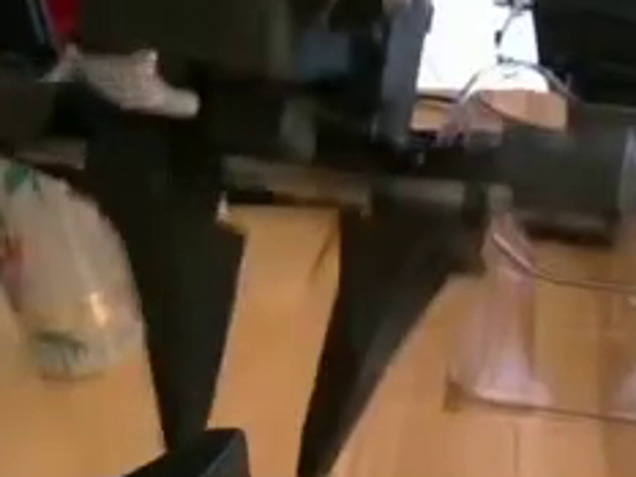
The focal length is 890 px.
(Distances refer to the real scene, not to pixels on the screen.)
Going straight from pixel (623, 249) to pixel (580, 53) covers 11.6cm.
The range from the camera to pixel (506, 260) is 50.9cm.
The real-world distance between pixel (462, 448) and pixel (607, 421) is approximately 7.0cm.
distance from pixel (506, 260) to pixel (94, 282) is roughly 22.6cm
